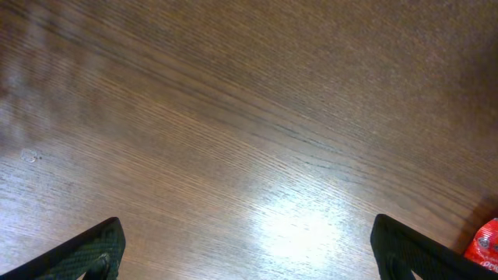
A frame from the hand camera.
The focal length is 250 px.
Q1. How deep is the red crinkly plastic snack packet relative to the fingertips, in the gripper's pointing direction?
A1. about 4.1 inches

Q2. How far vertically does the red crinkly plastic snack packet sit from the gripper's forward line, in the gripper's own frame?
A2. 5.4 inches down

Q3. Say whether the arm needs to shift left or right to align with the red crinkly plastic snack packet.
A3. right

